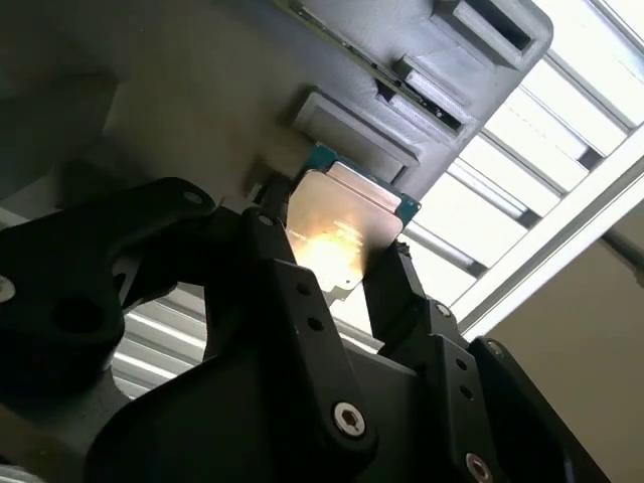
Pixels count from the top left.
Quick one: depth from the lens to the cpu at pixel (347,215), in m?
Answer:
Its depth is about 0.142 metres.
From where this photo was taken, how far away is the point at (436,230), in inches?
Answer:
I'd estimate 8.6 inches.
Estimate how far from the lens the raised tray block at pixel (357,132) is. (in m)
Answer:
Approximately 0.172 metres.
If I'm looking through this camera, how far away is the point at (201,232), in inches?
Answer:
Around 4.3 inches.
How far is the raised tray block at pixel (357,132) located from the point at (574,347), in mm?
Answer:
That's roughly 502 millimetres.
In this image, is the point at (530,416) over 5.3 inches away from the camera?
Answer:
Nope
